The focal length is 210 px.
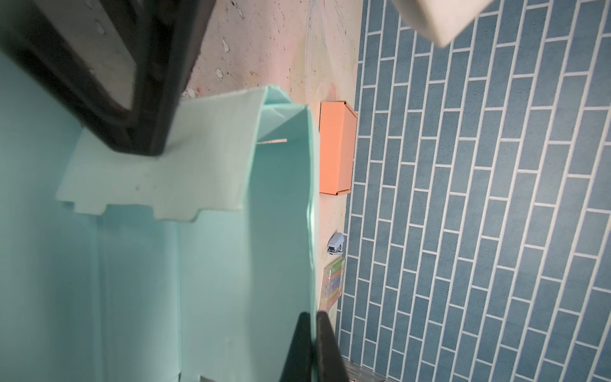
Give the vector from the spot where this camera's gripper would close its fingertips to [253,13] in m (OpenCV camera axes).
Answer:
(-0.055, -0.219, 0.114)

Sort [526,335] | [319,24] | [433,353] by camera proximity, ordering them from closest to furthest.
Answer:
[319,24] < [526,335] < [433,353]

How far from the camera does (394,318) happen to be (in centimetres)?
65.8

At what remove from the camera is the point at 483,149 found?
1.684ft

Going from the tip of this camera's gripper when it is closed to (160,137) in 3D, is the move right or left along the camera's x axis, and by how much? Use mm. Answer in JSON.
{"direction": "left", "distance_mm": 48}

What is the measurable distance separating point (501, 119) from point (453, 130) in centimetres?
9.2

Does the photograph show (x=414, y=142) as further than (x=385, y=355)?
No

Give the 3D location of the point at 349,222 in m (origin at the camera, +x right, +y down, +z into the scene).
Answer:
(0.122, 0.068, 0.676)

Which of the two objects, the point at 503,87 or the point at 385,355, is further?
the point at 385,355

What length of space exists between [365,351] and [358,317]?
11.3 cm

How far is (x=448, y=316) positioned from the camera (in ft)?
1.956

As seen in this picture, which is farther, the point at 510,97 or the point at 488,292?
the point at 488,292

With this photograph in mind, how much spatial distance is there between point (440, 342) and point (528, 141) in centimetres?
53.1

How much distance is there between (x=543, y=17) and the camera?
17.55 inches

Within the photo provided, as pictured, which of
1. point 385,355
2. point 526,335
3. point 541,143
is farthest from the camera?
point 385,355

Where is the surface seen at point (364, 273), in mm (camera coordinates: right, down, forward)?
(169, 216, 678)

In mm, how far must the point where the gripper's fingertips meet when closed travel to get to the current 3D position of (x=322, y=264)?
412

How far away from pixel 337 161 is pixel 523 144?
1.459 ft

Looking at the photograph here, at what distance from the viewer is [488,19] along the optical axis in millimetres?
481

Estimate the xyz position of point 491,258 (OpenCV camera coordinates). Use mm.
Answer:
(451, 136, 537)

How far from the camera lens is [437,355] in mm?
622

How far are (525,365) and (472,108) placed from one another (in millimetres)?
614

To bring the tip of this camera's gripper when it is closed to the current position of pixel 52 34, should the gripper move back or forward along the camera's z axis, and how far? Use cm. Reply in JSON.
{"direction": "back", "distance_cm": 3.8}

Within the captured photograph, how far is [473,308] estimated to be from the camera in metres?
0.568

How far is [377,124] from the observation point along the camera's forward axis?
0.604 meters

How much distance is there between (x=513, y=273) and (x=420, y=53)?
21.81 inches

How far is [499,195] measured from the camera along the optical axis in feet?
1.681
